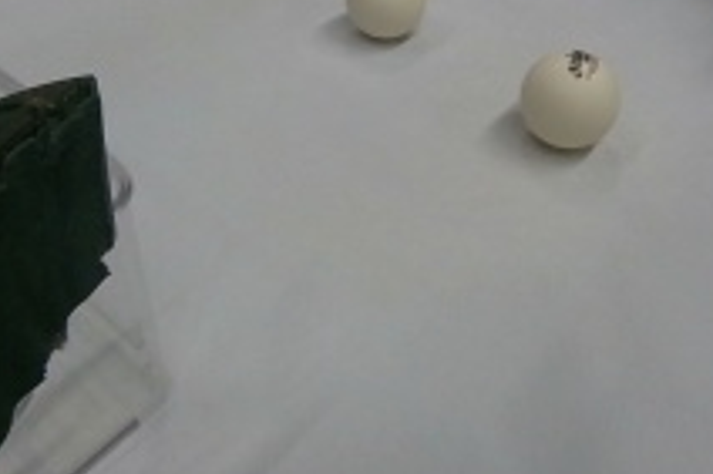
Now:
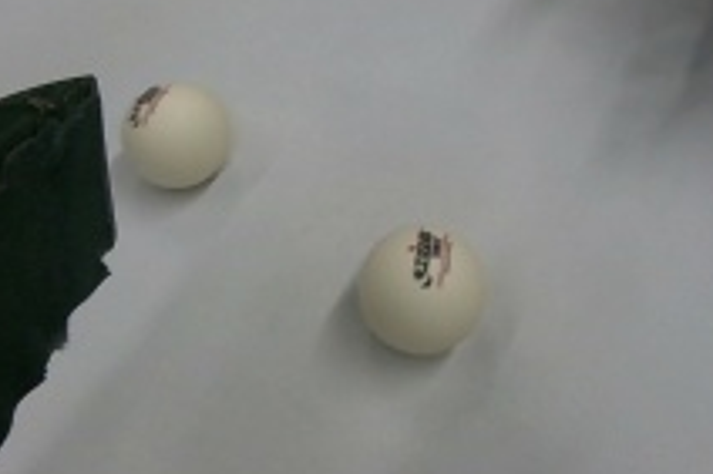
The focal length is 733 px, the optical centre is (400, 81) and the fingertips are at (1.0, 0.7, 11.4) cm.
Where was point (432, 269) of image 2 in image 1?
[583, 68]
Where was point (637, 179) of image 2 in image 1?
out of view
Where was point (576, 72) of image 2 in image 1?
[702, 17]
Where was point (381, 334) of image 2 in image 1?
[536, 129]
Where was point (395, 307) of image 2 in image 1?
[550, 94]
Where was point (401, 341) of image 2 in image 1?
[553, 132]
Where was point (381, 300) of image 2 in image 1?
[539, 92]
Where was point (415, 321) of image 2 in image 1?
[567, 103]
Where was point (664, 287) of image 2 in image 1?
out of view
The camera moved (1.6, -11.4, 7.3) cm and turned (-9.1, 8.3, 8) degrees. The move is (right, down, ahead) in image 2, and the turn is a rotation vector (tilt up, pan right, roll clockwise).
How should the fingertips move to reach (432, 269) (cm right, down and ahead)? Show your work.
Same point in image 1: (583, 68)
Lens distortion: small
Corrected for the turn = (583, 68) rotated by (9.1, -8.3, -8) degrees = (464, -66)
Disparity in y = -66 - 269 = -335 px
Pixels from centre = -66 - 81 = -147 px
Depth = (focal length × move down - pixels from centre × move ahead) / disparity = (733 × (-11.4) - (-147) × 7.3) / (-335) = (-8356.2 - (-1073.1)) / (-335) = -7283.1 / (-335) = 21.7 cm
Right of the camera = (x - centre x) × depth / focal length = (432 - 400) × 21.7 / 733 = 0.9 cm
Down from the camera = (y - centre y) × depth / focal length = (269 - 81) × 21.7 / 733 = 5.6 cm
From the fingertips = (right, down, depth) - fingertips = (0.9, 5.6, 21.7) - (1.0, 0.7, 11.4) = (-0.1, 4.9, 10.3) cm
Between the fingers? no
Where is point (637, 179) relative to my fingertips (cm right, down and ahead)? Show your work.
Same point in image 1: out of view, so can't triangulate
Depth by eye ≈ 29.1 cm
Right of the camera = (x - centre x) × depth / focal length = (637 - 400) × 29.1 / 733 = 9.4 cm
Down from the camera = (y - centre y) × depth / focal length = (179 - 81) × 29.1 / 733 = 3.9 cm
From the fingertips = (right, down, depth) - fingertips = (9.4, 3.9, 29.1) - (1.0, 0.7, 11.4) = (8.4, 3.2, 17.7) cm
Between the fingers? no
